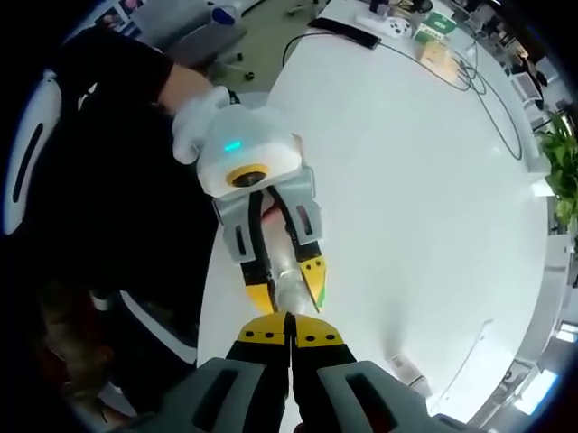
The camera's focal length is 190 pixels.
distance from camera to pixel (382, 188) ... 24 centimetres
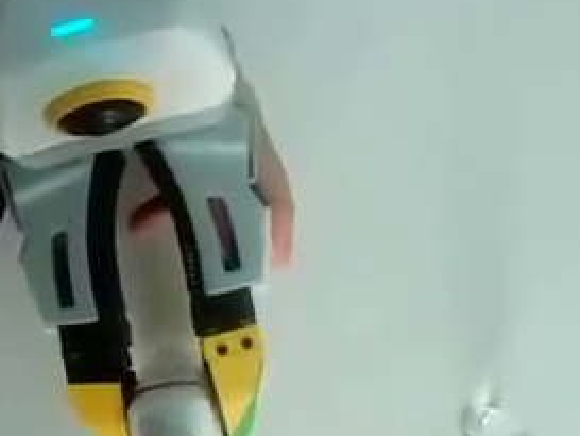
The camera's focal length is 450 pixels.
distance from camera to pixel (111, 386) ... 14 centimetres
